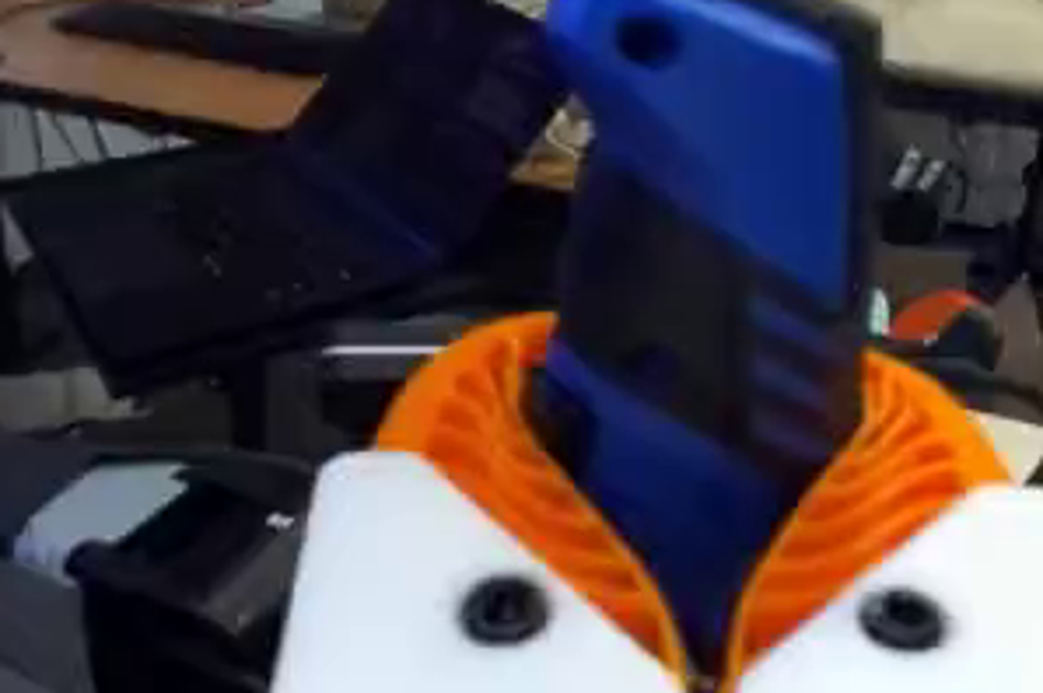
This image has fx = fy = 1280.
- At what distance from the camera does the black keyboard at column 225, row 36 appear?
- Approximately 1.841 meters.
